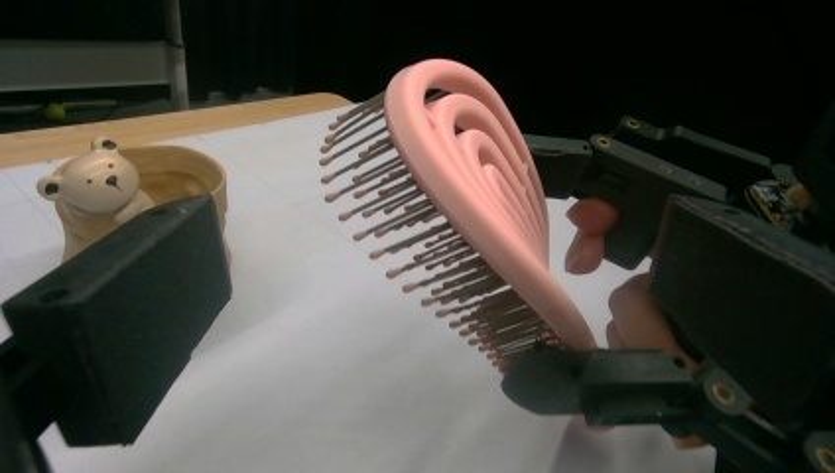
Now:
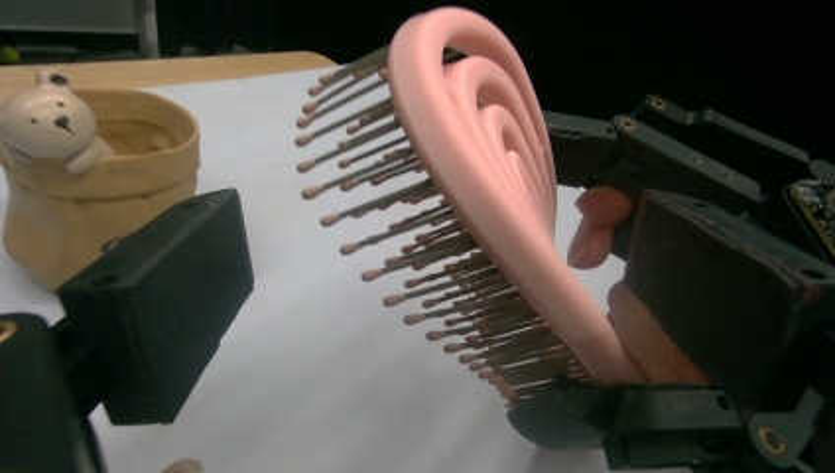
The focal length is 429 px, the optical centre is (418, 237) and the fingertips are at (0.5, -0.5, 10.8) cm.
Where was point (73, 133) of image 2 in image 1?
[121, 188]
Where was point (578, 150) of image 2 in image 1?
[559, 166]
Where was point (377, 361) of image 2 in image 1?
[394, 373]
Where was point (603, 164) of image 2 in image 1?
[586, 178]
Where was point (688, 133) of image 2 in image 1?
[659, 146]
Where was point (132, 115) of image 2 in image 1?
[168, 167]
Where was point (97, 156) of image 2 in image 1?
[139, 207]
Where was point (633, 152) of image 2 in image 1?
[613, 166]
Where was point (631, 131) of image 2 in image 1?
[606, 147]
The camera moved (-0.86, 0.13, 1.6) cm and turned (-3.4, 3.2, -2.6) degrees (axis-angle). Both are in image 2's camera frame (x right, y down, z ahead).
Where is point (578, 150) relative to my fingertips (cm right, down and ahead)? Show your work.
Same point in image 1: (559, 166)
Lens distortion: small
Without the rotation = (559, 166) rotated by (3.4, -3.2, 2.6) degrees = (538, 147)
Parallax in x = 538 - 578 = -40 px
Pixels from centre = 538 - 418 = 120 px
Depth = (focal length · move right - pixels from centre · move ahead) / parallax = (429 · (-0.86) - 120 · 1.6) / (-40) = (-368.94 - 192) / (-40) = -560.94 / (-40) = 14.0 cm
Right of the camera = (x - centre x) · depth / focal length = (578 - 418) · 14.0 / 429 = 5.2 cm
Down from the camera = (y - centre y) · depth / focal length = (150 - 237) · 14.0 / 429 = -2.8 cm
From the fingertips = (right, down, depth) - fingertips = (5.2, -2.8, 14.0) - (0.5, -0.5, 10.8) = (4.7, -2.3, 3.2) cm
Would the fingertips close on that exact spot? no
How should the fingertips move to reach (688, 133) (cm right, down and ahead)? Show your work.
Same point in image 1: (659, 146)
Lens distortion: small
Without the rotation = (659, 146) rotated by (3.4, -3.2, 2.6) degrees = (636, 133)
Parallax in x = 636 - 688 = -52 px
Pixels from centre = 636 - 418 = 218 px
Depth = (focal length · move right - pixels from centre · move ahead) / parallax = (429 · (-0.86) - 218 · 1.6) / (-52) = (-368.94 - 348.8) / (-52) = -717.74 / (-52) = 13.8 cm
Right of the camera = (x - centre x) · depth / focal length = (688 - 418) · 13.8 / 429 = 8.7 cm
Down from the camera = (y - centre y) · depth / focal length = (133 - 237) · 13.8 / 429 = -3.3 cm
From the fingertips = (right, down, depth) - fingertips = (8.7, -3.3, 13.8) - (0.5, -0.5, 10.8) = (8.2, -2.8, 3.0) cm
Would the fingertips close on that exact spot? no
